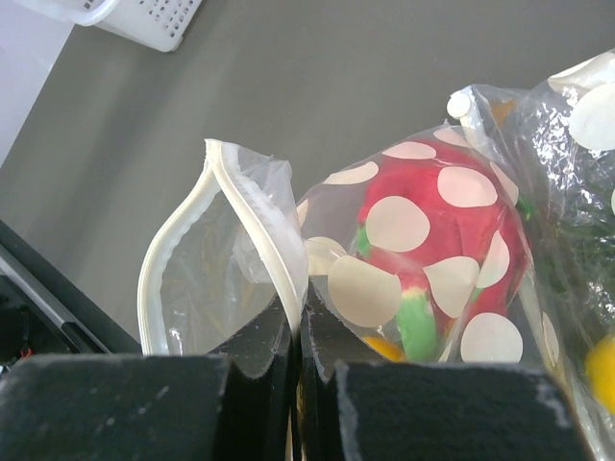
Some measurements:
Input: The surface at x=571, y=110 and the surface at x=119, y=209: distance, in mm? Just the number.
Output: 428
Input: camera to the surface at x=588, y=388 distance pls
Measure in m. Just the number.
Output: 0.209
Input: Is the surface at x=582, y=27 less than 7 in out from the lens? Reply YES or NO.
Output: NO.
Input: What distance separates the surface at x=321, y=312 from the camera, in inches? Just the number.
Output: 4.1
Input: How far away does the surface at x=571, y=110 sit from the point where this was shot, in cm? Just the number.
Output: 18.1
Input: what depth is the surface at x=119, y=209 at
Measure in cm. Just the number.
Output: 43.2
